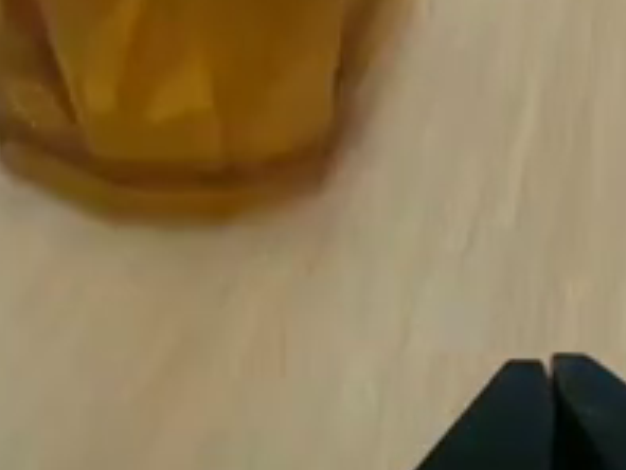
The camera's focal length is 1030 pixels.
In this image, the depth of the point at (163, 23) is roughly 128 mm.
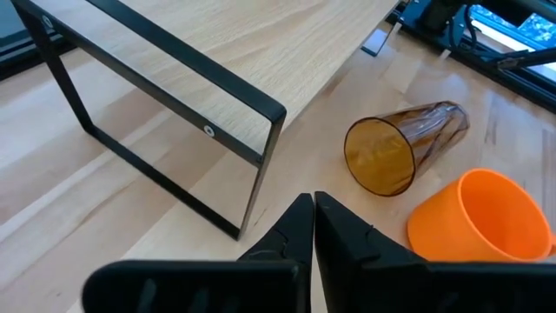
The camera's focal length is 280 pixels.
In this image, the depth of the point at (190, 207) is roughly 270 mm.
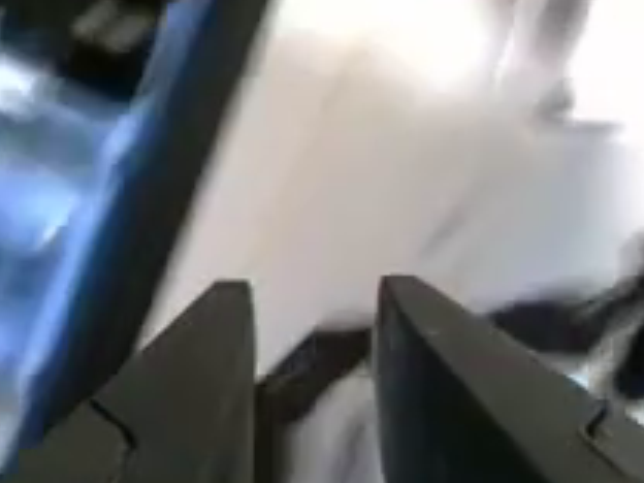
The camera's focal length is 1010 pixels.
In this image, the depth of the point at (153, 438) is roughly 69 mm.
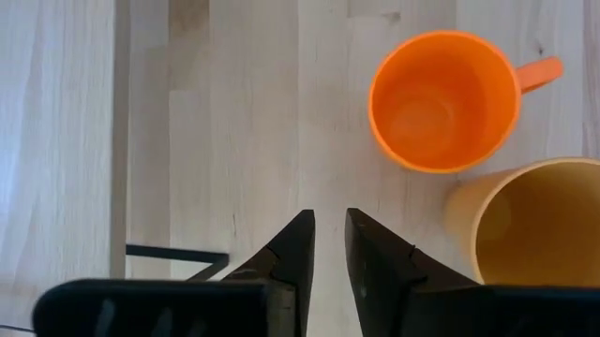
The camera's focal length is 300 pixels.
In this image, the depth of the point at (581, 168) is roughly 139 mm.
